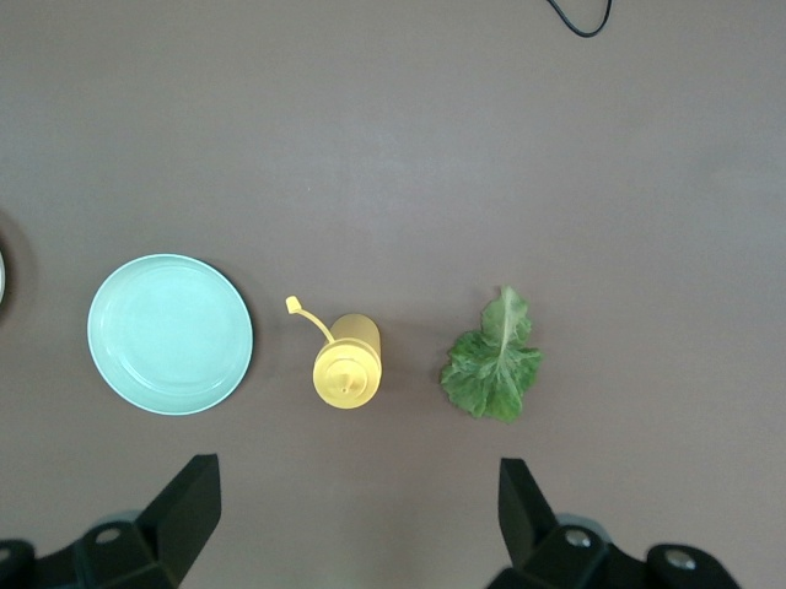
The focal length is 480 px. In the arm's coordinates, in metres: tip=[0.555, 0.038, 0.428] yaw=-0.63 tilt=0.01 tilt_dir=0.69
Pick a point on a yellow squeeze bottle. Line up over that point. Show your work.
Yellow squeeze bottle: pixel (348, 367)
Spot straight below the gripper: (383, 307)
Error right in the image ≈ -0.029 m
Error up in the image ≈ -0.031 m
Image right, in the arm's axes = (cos(yaw), sin(yaw)) = (cos(-0.63), sin(-0.63)) = (0.808, -0.589)
Image up, in the arm's axes = (-sin(yaw), cos(yaw)) = (0.589, 0.808)
Move = error right × image right + error up × image up = -0.029 × (0.808, -0.589) + (-0.031) × (0.589, 0.808) = (-0.042, -0.008) m
New position = tip + move = (0.555, 0.038) + (-0.042, -0.008) = (0.513, 0.030) m
Length of the move = √((-0.042)² + (-0.008)²) = 0.043 m
Lined up to begin with (within 0.02 m)? 0.043 ≥ 0.02, so no
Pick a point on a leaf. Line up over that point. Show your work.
Leaf: pixel (486, 377)
Spot straight below the gripper: (383, 307)
Error right in the image ≈ 0.124 m
Error up in the image ≈ -0.084 m
Image right, in the arm's axes = (cos(yaw), sin(yaw)) = (cos(-0.63), sin(-0.63)) = (0.808, -0.589)
Image up, in the arm's axes = (-sin(yaw), cos(yaw)) = (0.589, 0.808)
Move = error right × image right + error up × image up = 0.124 × (0.808, -0.589) + (-0.084) × (0.589, 0.808) = (0.051, -0.141) m
New position = tip + move = (0.555, 0.038) + (0.051, -0.141) = (0.606, -0.103) m
Length of the move = √(0.051² + (-0.141)²) = 0.150 m
Lined up to begin with (within 0.02 m)? 0.150 ≥ 0.02, so no
